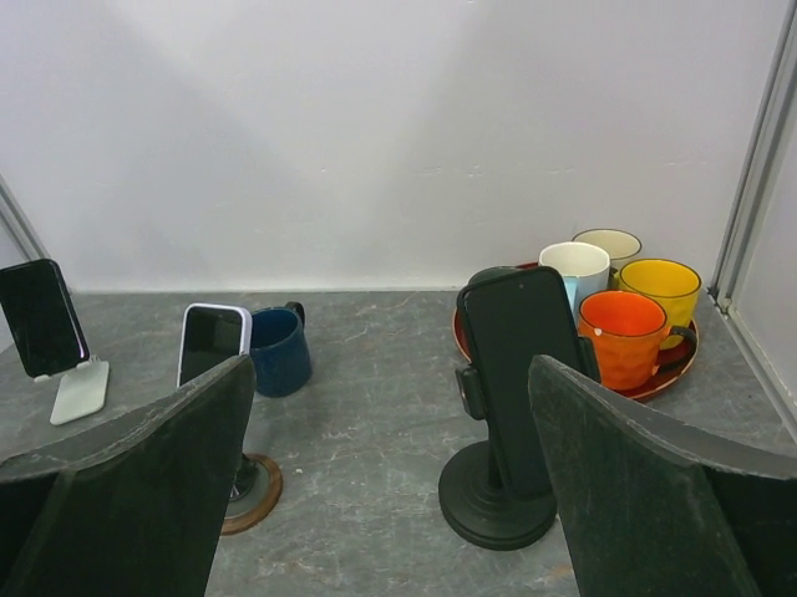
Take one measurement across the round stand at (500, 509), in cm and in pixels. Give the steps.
True size ≈ 10.5 cm
Endpoints: (446, 467), (537, 539)
Apparent size = √((537 − 446)² + (539 − 467)²) = 116 px
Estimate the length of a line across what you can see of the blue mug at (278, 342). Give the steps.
True size ≈ 11.6 cm
Endpoints: (274, 308), (285, 396)
Apparent size = √((285 − 274)² + (396 − 308)²) = 89 px
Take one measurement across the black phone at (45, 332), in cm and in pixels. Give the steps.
True size ≈ 15.2 cm
Endpoints: (22, 263), (60, 373)
Apparent size = √((60 − 22)² + (373 − 263)²) = 116 px
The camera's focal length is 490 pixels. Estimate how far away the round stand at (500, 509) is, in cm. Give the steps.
Depth = focal length × true size ÷ apparent size = 490 × 10.5 ÷ 116 = 44.4 cm
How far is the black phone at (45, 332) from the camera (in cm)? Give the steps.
Depth = focal length × true size ÷ apparent size = 490 × 15.2 ÷ 116 = 64.2 cm
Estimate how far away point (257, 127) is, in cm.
72.3
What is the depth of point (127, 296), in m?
0.904
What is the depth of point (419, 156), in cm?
70.4
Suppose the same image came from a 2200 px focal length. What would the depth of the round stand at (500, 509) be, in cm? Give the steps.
Depth = focal length × true size ÷ apparent size = 2200 × 10.5 ÷ 116 = 199.1 cm
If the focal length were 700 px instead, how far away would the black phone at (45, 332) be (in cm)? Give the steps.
Depth = focal length × true size ÷ apparent size = 700 × 15.2 ÷ 116 = 91.7 cm
